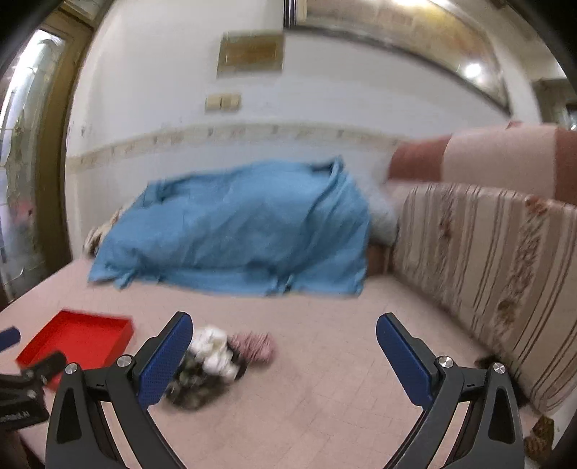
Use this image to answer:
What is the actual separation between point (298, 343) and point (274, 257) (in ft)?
0.965

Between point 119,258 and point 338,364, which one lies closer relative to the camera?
point 338,364

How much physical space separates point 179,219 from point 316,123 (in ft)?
2.359

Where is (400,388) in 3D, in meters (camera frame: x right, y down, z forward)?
(0.194, 0.233, 0.280)

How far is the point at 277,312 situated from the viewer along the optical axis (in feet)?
1.728

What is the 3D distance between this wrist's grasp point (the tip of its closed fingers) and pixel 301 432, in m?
0.231

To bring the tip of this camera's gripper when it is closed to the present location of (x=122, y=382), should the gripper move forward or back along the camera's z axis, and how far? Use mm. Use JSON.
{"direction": "back", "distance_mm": 81}

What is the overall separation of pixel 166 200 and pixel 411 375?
0.985 meters

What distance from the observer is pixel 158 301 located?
52.7 centimetres

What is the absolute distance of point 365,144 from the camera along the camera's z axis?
0.925 m

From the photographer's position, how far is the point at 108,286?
55.2 centimetres

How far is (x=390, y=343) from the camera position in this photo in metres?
0.089

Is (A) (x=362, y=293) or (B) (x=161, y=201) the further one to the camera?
(B) (x=161, y=201)

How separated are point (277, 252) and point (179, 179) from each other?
2.003 ft

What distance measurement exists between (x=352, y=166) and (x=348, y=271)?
553 millimetres

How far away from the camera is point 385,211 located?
702 millimetres

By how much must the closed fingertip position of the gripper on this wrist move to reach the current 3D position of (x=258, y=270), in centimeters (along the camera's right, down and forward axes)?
(-8.1, 2.7, 54.4)

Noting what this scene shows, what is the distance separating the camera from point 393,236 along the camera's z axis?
703 mm

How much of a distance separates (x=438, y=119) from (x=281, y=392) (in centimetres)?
142.8

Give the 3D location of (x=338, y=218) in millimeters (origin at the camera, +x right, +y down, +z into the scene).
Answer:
(167, -96, 673)

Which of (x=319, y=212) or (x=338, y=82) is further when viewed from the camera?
(x=338, y=82)

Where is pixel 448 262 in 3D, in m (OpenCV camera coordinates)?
(0.419, 0.034, 0.456)

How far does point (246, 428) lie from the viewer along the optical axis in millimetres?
226

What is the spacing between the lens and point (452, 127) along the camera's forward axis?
0.884 m

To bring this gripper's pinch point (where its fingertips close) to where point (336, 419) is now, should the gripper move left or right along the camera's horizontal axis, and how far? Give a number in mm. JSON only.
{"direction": "right", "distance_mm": 72}

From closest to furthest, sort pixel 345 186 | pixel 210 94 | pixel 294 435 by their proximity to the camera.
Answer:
pixel 294 435 < pixel 345 186 < pixel 210 94

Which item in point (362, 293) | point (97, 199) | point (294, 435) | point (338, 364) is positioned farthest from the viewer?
point (97, 199)
